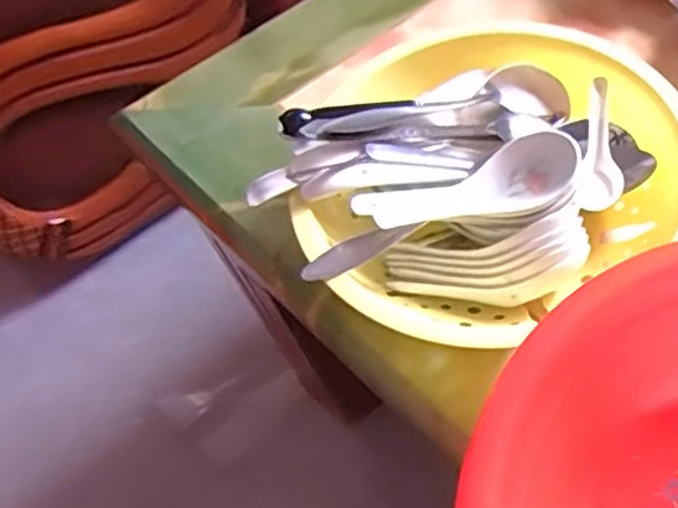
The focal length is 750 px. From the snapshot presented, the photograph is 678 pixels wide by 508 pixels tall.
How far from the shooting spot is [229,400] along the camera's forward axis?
1043 millimetres

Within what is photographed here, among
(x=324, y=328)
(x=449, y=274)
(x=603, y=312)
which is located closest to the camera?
(x=603, y=312)

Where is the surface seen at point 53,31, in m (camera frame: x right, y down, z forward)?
(-0.309, -0.253, 0.971)

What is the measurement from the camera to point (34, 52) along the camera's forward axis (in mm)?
968

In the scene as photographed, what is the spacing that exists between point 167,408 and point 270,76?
22.98 inches

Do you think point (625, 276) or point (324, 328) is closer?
point (625, 276)

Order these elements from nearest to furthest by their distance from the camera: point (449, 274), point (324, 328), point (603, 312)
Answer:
point (603, 312) < point (449, 274) < point (324, 328)

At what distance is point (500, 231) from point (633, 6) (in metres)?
0.27

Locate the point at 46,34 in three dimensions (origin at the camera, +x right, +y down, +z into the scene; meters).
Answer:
(-0.316, -0.249, 0.968)

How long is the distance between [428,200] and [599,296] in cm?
13.5

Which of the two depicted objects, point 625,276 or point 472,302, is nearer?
point 625,276

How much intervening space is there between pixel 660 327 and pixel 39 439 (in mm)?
963

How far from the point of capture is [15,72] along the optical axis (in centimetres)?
96.8

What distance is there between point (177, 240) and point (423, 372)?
0.79 m

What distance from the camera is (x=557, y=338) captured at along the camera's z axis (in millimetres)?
355

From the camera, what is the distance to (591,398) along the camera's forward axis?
0.38m

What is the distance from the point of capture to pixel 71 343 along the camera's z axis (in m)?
1.18

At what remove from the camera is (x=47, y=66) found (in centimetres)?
98.1

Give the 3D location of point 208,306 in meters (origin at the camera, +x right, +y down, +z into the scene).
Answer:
(-0.174, 0.078, 1.153)

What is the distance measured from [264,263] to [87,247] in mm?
690

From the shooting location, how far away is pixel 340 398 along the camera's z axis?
3.214ft

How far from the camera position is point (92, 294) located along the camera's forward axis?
3.944 feet
